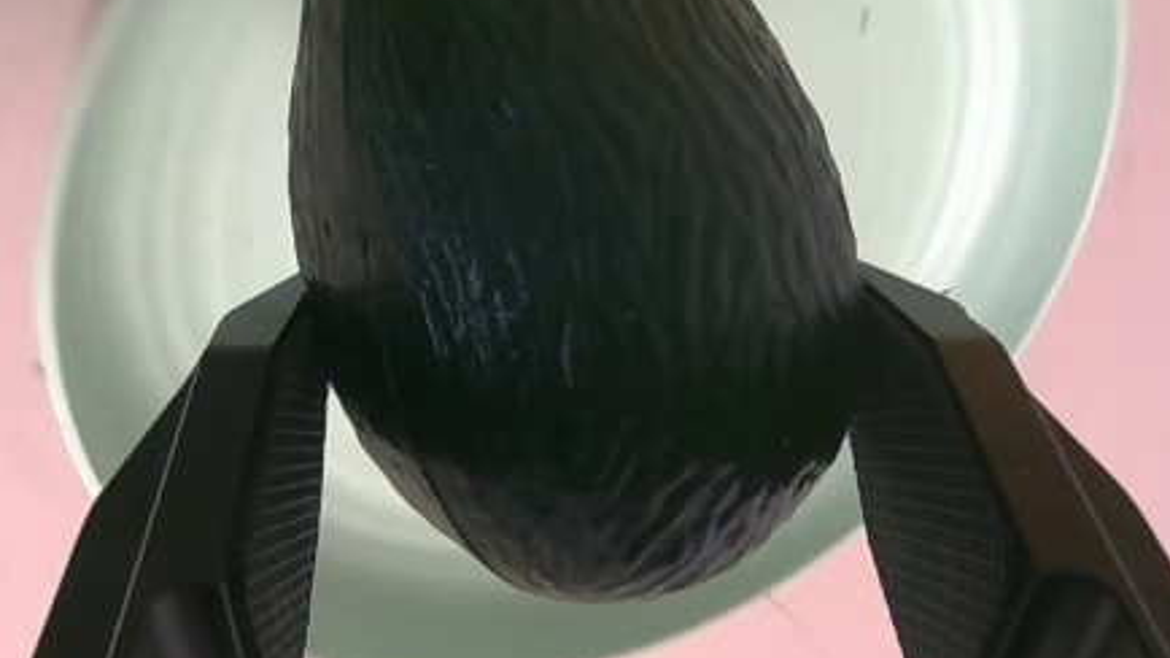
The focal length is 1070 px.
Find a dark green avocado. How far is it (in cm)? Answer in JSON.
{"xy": [575, 235], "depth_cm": 9.2}
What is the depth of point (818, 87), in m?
0.202
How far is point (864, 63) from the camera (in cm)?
20.2
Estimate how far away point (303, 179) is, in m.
0.109
